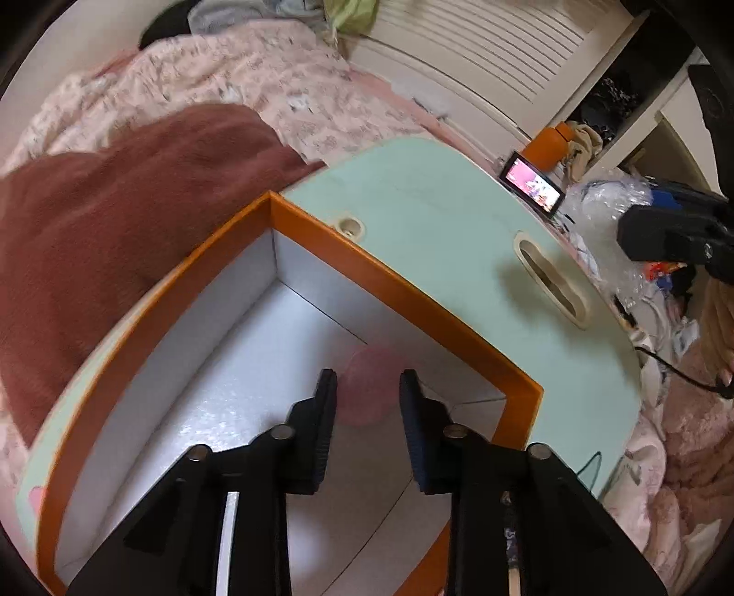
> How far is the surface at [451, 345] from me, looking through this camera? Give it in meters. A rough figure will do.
0.11m.
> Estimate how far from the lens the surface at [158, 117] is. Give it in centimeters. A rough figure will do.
27cm.
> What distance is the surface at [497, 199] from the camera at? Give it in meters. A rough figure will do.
0.23m.
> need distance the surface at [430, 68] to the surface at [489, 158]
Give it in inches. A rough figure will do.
11in.
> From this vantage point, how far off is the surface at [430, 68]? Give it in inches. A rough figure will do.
20in.
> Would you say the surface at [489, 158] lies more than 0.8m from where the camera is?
No.
